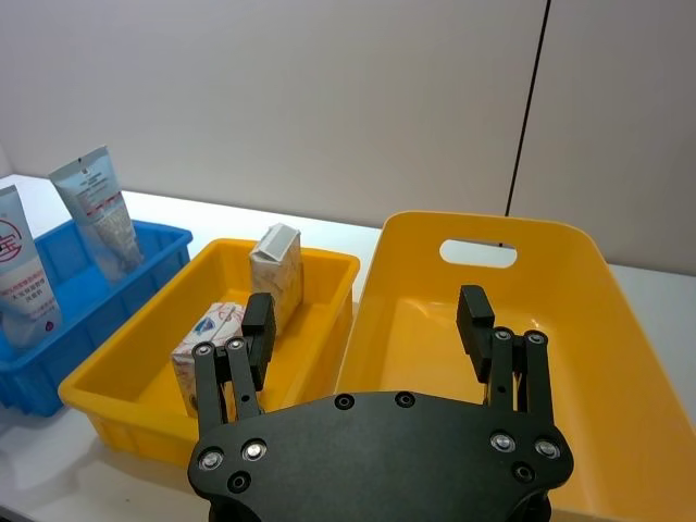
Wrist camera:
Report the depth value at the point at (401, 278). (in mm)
About 496 mm.
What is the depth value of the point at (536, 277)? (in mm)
About 469 mm.
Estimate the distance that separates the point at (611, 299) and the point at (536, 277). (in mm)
About 118 mm.
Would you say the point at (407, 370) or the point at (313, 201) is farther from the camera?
The point at (313, 201).
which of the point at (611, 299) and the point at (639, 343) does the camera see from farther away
The point at (611, 299).
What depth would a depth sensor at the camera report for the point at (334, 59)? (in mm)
About 565 mm.
